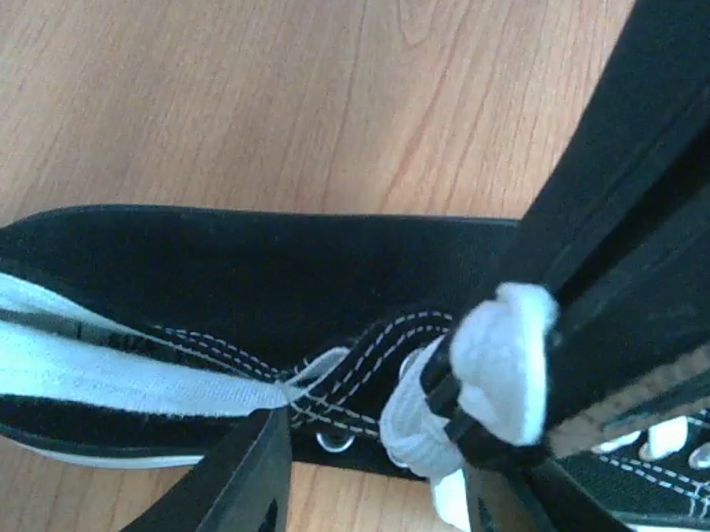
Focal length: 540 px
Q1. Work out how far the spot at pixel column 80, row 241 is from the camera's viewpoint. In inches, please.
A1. The spot at pixel column 80, row 241 sits about 4.9 in away.

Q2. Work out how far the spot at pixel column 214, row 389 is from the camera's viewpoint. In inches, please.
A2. The spot at pixel column 214, row 389 sits about 4.3 in away.

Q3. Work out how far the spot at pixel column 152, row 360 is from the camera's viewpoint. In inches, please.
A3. The spot at pixel column 152, row 360 sits about 4.4 in away.

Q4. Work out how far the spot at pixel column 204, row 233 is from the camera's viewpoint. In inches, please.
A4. The spot at pixel column 204, row 233 sits about 5.2 in away.

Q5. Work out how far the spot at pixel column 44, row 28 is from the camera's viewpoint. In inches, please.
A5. The spot at pixel column 44, row 28 sits about 6.9 in away.

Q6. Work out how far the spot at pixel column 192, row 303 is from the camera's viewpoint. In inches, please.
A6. The spot at pixel column 192, row 303 sits about 4.9 in away.

